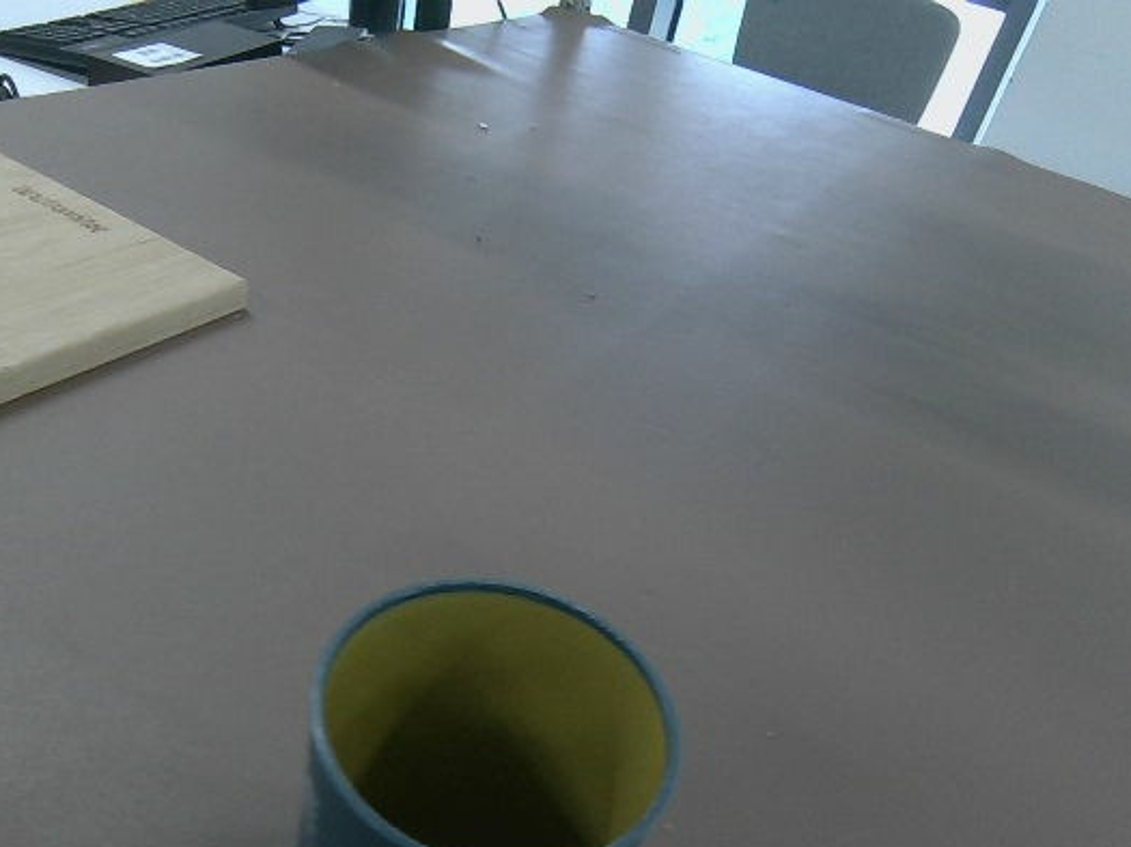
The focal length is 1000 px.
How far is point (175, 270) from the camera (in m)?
0.522
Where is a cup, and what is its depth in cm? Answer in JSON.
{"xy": [496, 755], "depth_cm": 27.3}
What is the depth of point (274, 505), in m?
0.412
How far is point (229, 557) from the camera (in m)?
0.382
